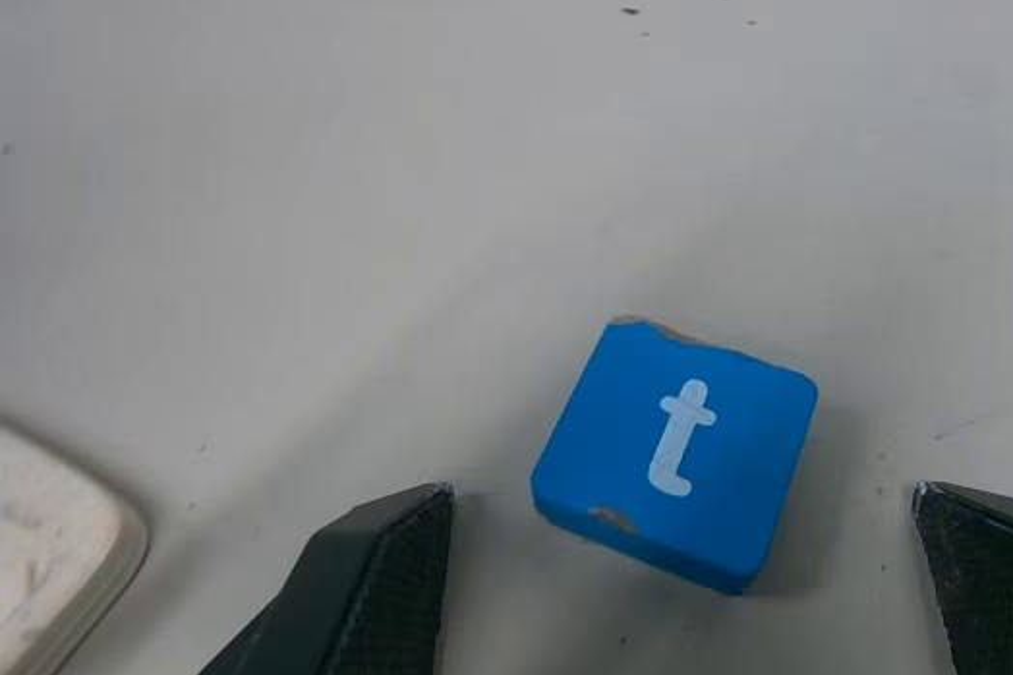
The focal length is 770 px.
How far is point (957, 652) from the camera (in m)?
0.091
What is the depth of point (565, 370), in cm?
11.6
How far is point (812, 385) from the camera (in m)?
0.101
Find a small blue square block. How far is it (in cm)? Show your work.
Pixel: (667, 461)
Edge pixels: (566, 408), (786, 492)
Size in pixels = √((786 - 566)² + (492 - 408)²) = 235 px
True size ≈ 3.0 cm
Distance = focal length × true size / size in pixels = 770 × 3.0 / 235 = 9.8 cm
